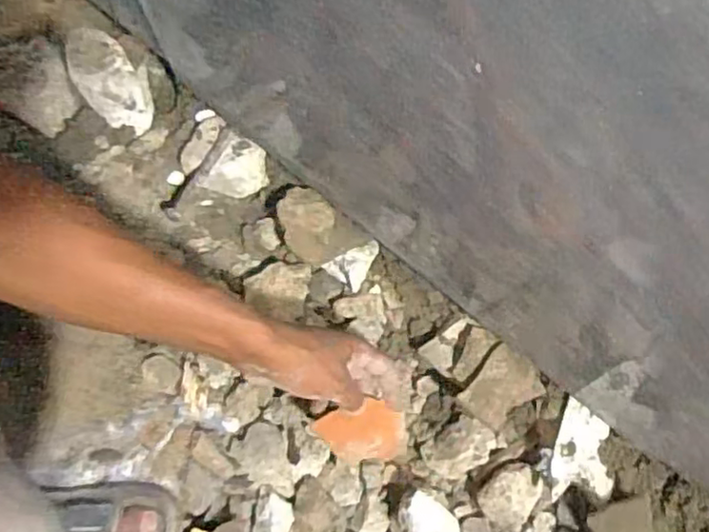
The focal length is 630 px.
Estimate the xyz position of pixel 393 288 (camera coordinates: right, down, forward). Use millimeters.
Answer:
(40, 23, 637)

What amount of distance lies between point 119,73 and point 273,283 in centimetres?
30.5

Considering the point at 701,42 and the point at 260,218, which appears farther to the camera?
the point at 260,218

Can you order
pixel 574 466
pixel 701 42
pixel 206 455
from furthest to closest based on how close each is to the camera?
pixel 206 455 → pixel 574 466 → pixel 701 42

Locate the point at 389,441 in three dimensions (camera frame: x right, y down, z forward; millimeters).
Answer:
(31, 149, 537)

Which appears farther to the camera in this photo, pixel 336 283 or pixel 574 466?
pixel 336 283

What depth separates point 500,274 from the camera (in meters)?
0.665

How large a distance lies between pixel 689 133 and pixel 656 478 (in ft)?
1.368

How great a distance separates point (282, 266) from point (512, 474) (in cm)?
29.2

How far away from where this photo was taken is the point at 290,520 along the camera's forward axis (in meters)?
0.583

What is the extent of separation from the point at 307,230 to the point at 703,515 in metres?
0.428

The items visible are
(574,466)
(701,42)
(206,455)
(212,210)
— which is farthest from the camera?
(212,210)

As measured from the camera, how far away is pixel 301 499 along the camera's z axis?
1.860ft

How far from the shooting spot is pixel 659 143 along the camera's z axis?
9.41 inches

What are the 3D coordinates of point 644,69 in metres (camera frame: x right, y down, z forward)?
(0.107, -0.073, 0.220)

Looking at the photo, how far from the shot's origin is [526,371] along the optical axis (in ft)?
1.840

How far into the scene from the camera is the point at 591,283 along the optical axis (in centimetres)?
61.9

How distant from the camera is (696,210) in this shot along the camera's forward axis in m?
0.253

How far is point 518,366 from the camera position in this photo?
559 mm

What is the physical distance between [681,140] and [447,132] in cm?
46.7

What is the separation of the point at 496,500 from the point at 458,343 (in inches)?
5.68

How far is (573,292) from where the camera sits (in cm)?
62.6
